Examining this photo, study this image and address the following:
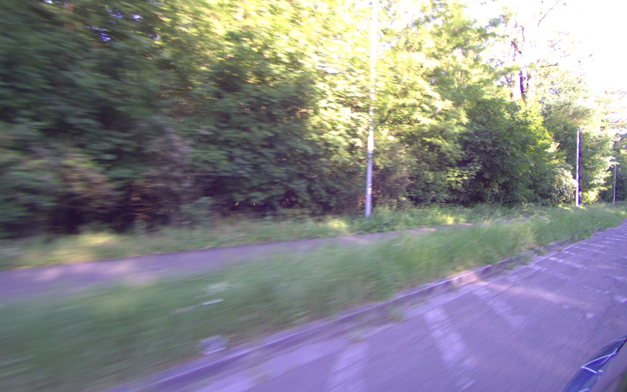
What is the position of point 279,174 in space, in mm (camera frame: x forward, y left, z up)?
(10207, 997, 600)

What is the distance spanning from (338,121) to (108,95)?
19.1 ft

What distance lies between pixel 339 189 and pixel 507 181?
15140 millimetres

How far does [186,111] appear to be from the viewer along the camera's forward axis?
9.27m

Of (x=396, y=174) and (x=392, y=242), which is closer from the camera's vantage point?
(x=392, y=242)

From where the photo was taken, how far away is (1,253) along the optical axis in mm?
5583

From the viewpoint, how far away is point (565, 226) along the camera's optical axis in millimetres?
12760

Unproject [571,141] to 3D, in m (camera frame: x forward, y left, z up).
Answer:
(41.82, -30.61, 6.23)

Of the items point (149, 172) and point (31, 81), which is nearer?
point (31, 81)

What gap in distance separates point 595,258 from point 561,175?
84.7ft

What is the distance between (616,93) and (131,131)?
65.6 meters

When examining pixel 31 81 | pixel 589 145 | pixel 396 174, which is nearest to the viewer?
pixel 31 81

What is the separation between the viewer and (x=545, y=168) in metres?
25.2

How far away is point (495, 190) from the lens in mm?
21736

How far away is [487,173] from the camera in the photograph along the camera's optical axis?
18.0m

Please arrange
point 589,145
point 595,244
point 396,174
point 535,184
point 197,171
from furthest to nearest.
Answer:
1. point 589,145
2. point 535,184
3. point 396,174
4. point 595,244
5. point 197,171

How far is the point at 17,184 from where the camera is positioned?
6.20 metres

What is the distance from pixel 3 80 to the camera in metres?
5.80

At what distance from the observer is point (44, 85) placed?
6831 millimetres

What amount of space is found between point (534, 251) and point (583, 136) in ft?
148

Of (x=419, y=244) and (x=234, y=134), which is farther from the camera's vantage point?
(x=234, y=134)

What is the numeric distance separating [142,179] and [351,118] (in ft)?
21.0

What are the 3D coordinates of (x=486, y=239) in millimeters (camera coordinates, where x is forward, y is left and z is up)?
(7760, -3799, -916)
